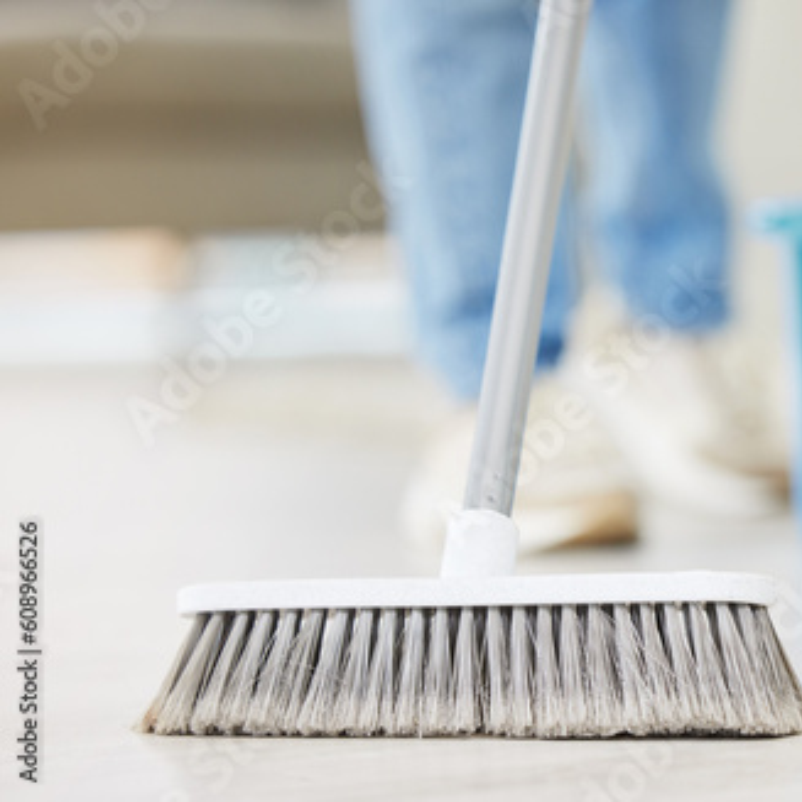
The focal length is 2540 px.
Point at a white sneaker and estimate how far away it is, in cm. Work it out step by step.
Pixel: (545, 484)
Edge pixels: (410, 481), (626, 474)
Span in the image = √((626 − 410)² + (481 − 474)²) = 216 px
Actual span ≈ 15.2 cm
Distance = focal length × actual span ÷ span in the image = 2540 × 15.2 ÷ 216 = 178.7 cm
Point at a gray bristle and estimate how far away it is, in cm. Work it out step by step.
Pixel: (484, 673)
Edge pixels: (165, 683), (793, 673)
Span in the image = √((793 − 165)² + (683 − 673)²) = 628 px
Actual span ≈ 30.5 cm
Distance = focal length × actual span ÷ span in the image = 2540 × 30.5 ÷ 628 = 123.4 cm
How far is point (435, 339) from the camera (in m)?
1.77
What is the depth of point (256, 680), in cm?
124.1
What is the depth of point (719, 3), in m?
1.95
